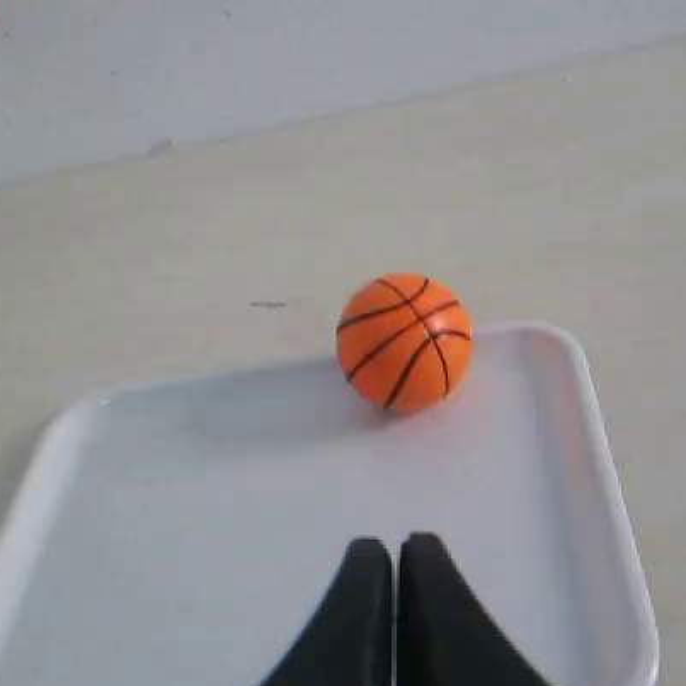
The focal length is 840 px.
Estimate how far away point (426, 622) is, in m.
0.092
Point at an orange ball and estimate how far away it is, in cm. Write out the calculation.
Position in the image: (400, 341)
Edges: (366, 284), (443, 399)
Size in pixels = √((443 - 366)² + (399 - 284)²) = 138 px
Physical size ≈ 6.1 cm
Distance from the camera = focal length · physical size / size in pixels = 840 · 6.1 / 138 = 37.1 cm
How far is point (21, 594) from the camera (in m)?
0.354
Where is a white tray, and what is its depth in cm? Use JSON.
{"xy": [177, 564], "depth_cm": 34.8}
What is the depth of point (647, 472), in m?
0.333
